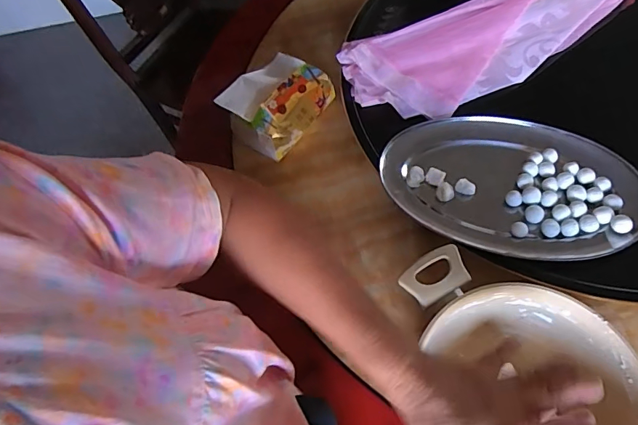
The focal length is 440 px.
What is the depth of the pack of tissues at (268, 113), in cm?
69.5
